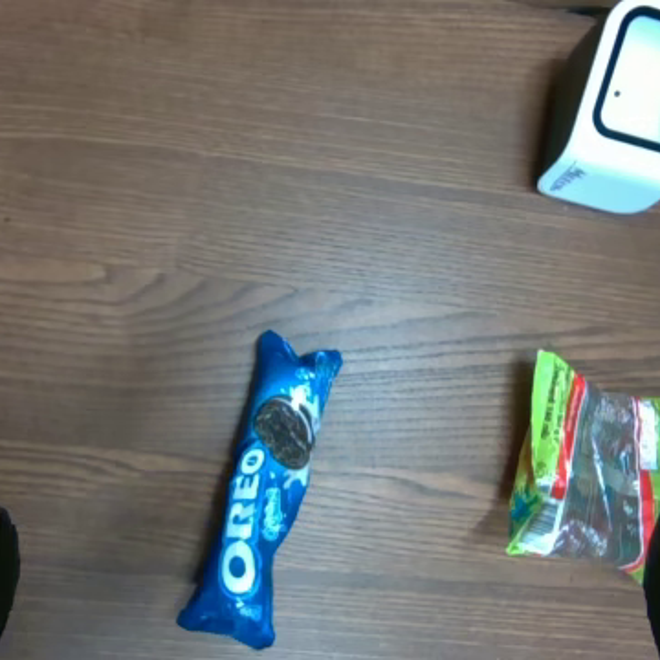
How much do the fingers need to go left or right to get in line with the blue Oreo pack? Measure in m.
0.056 m left, roughly.
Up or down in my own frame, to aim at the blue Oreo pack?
It has to go down to point at the blue Oreo pack.
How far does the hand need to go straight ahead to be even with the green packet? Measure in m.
It's 0.269 m.
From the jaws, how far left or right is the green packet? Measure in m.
About 0.213 m right, I think.
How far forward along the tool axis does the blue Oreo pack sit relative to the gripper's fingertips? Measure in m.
Estimated 0.178 m.
